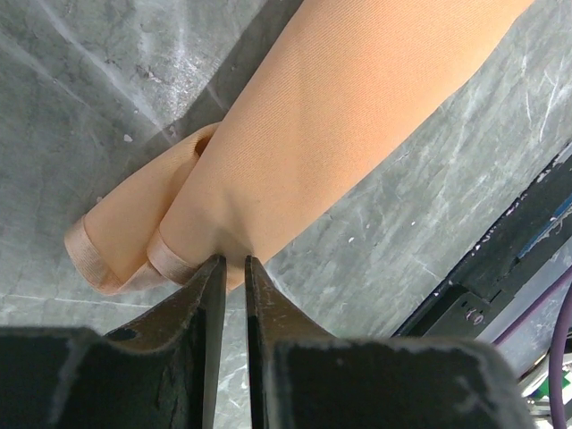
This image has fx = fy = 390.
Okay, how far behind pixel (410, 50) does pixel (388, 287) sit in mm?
129 millimetres.

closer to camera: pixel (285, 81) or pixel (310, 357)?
Pixel (310, 357).

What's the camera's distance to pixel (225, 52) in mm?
119 millimetres.

